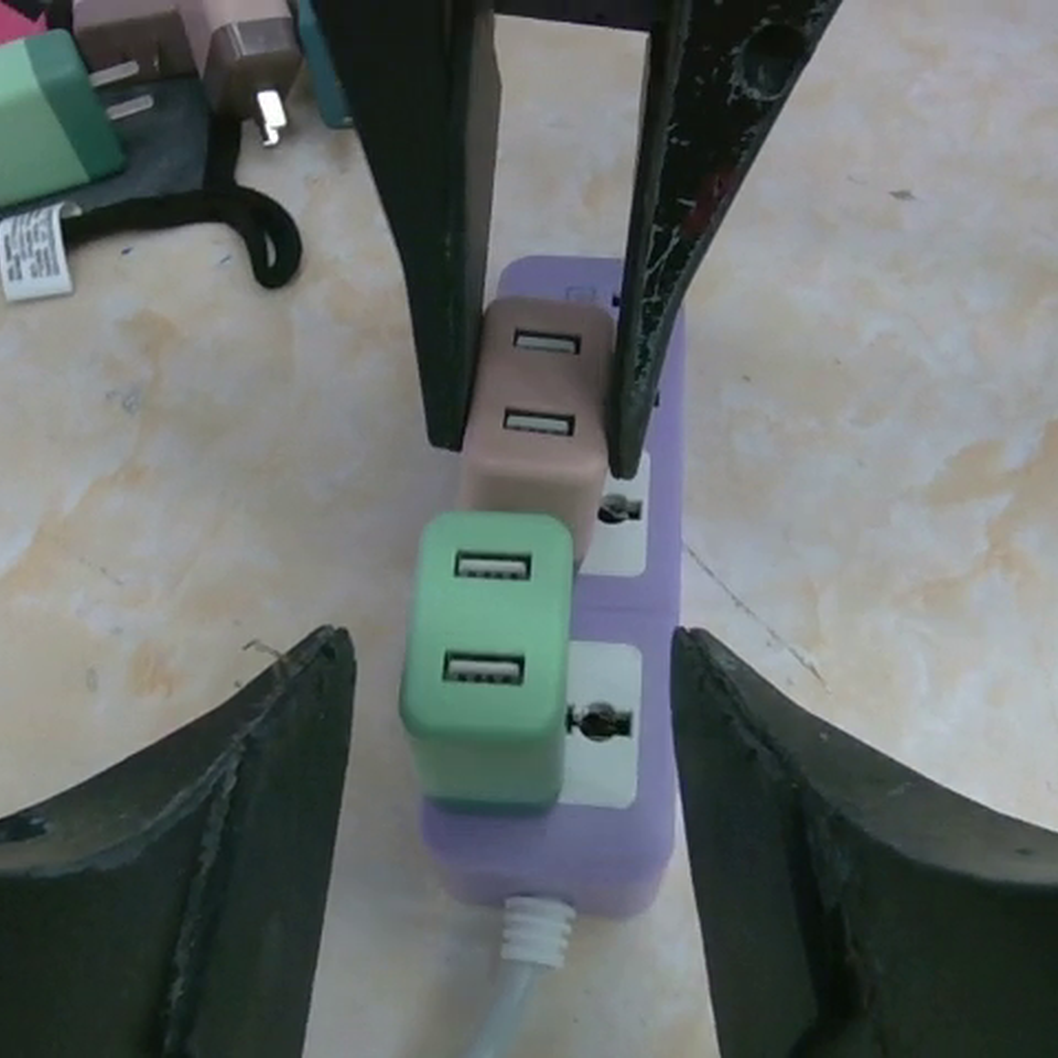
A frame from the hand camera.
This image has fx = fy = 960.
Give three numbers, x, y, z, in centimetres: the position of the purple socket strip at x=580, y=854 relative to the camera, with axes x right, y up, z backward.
1.3, -6.0, -17.4
